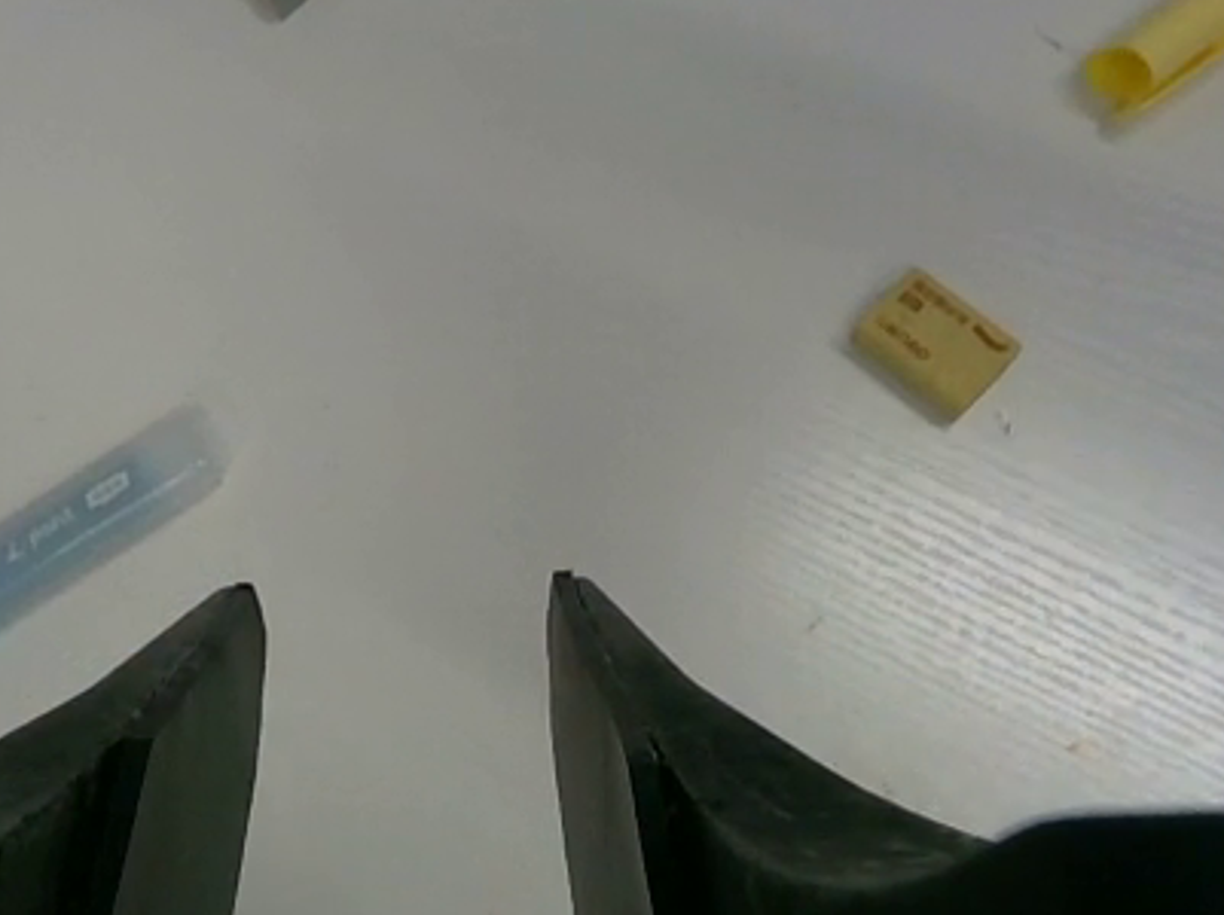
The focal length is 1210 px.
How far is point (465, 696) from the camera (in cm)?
29.1
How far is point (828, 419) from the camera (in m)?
0.293
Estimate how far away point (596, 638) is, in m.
0.121
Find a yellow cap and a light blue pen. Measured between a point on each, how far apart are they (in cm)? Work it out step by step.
Yellow cap: at (1210, 16), depth ≈ 28.5 cm
Light blue pen: at (151, 477), depth ≈ 31.3 cm
Gap across the image ≈ 28.2 cm
Depth gap = 31.3 − 28.5 = 2.8 cm
Distance = √(gap across the image² + depth gap²) = √(28.2² + 2.8²) = 28.3 cm
